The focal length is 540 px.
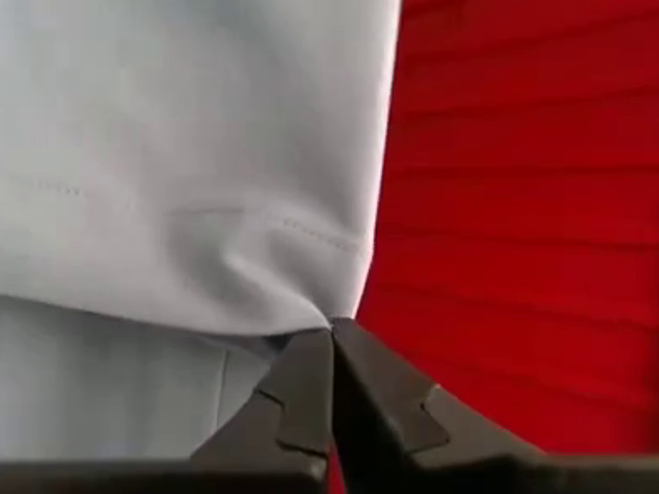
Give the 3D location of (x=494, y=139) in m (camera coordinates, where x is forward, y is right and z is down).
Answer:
(0.264, 0.076, -0.050)

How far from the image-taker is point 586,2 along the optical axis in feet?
0.80

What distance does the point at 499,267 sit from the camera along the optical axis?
0.25 meters

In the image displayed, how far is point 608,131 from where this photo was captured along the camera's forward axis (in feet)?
0.75

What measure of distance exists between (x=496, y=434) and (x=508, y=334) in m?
0.19

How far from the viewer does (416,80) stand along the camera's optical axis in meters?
0.30

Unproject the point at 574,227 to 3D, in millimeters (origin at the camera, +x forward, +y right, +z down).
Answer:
(233, 99, -8)

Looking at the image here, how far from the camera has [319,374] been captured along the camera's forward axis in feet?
0.26

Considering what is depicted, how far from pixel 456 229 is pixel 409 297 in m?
0.04

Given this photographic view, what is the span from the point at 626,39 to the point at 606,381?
134 mm

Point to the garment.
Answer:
(312, 297)

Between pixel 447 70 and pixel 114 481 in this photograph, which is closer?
pixel 114 481

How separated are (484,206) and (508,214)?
1.3 centimetres

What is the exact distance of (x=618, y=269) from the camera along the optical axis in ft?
0.72

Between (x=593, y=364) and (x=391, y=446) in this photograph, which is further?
(x=593, y=364)

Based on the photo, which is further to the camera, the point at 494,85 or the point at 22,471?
the point at 494,85

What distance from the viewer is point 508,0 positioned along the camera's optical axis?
268 millimetres

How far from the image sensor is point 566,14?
0.813ft
